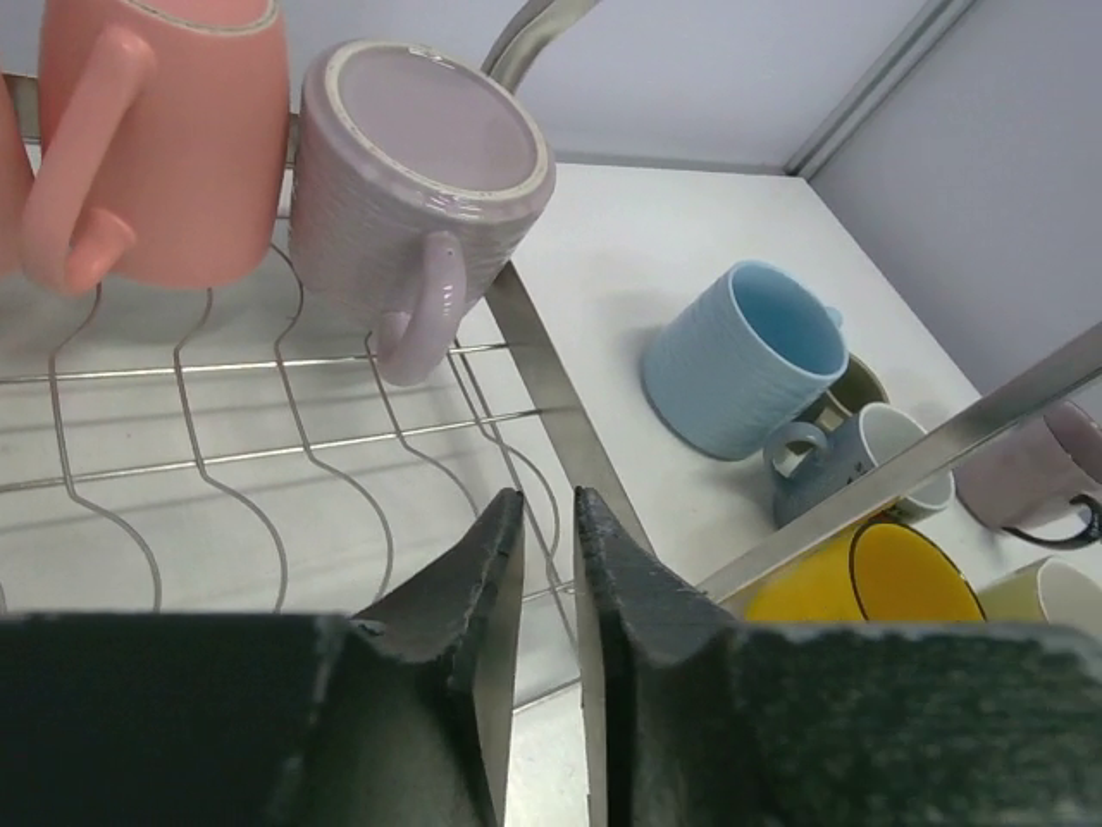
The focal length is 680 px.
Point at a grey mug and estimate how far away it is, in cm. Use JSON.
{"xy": [823, 469], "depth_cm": 38.2}
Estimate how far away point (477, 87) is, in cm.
29.0
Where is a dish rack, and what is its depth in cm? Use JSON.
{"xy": [224, 457], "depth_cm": 27.7}
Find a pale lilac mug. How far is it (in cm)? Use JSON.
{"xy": [405, 173], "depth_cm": 24.0}
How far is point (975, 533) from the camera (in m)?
0.52
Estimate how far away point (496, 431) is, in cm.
36.1
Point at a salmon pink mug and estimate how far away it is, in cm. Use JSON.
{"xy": [173, 155], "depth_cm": 22.2}
